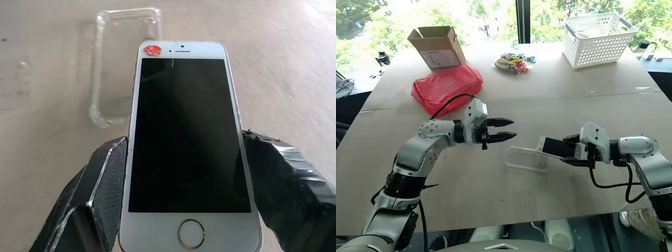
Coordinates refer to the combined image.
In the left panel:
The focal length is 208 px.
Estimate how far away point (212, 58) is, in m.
0.12
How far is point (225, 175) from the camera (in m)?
0.09
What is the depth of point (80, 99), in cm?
16.1
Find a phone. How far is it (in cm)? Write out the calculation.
Position in the image: (186, 136)
Opposite edges: (128, 146), (244, 146)
Size in the image = 244 - 128 = 116 px
True size: about 5.3 cm
Distance = focal length * true size / size in the image = 208 * 5.3 / 116 = 9.5 cm
